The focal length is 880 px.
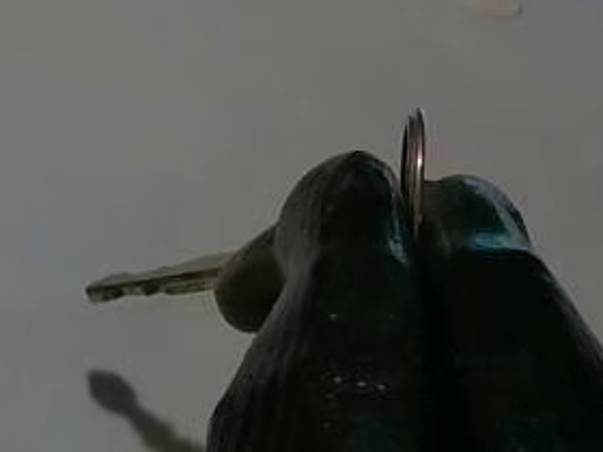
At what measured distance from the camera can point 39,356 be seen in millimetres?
169

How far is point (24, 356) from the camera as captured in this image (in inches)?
6.61

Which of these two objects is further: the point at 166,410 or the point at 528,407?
the point at 166,410

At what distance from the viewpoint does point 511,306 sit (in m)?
0.068

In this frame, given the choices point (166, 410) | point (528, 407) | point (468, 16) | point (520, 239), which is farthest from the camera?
point (468, 16)

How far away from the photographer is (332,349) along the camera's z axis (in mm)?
64

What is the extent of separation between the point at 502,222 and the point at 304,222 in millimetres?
19

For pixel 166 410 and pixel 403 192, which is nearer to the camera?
pixel 403 192

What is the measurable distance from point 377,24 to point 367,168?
0.256m

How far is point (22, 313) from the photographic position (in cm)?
17.5

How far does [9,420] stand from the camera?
0.157 meters

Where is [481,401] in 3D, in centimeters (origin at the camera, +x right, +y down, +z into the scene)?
(1.3, 1.2, 6.2)

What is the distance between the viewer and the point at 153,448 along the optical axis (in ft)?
0.527

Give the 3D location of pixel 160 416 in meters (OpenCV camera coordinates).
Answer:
(-0.026, 0.035, 0.166)

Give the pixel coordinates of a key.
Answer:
(173, 283)

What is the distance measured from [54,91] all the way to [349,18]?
0.134 metres

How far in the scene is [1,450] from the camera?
0.500ft
